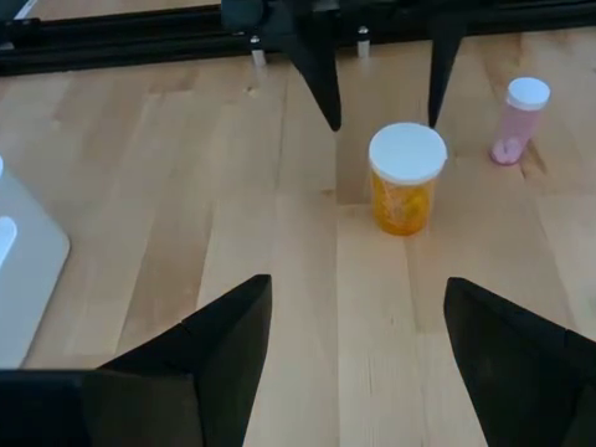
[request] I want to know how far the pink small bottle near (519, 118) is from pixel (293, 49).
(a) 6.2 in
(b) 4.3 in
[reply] a
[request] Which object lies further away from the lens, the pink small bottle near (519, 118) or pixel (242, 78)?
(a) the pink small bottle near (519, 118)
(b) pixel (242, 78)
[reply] b
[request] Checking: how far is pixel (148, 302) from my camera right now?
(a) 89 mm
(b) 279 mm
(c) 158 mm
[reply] b
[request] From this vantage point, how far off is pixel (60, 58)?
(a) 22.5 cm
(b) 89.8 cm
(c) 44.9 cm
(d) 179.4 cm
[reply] c
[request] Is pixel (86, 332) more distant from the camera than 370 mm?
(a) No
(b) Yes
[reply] a
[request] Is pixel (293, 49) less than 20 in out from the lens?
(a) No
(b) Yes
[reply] b
